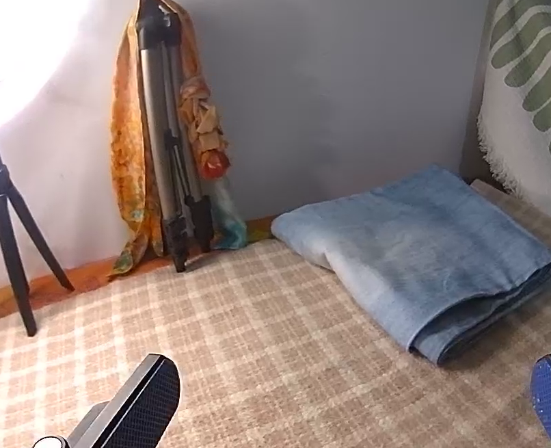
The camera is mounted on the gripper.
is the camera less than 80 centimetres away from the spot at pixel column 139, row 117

Yes

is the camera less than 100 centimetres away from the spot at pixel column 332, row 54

Yes

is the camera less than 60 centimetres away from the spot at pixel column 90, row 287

Yes

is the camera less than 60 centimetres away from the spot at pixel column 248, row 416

Yes

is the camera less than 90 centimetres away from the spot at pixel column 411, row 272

Yes

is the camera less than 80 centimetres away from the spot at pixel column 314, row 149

Yes

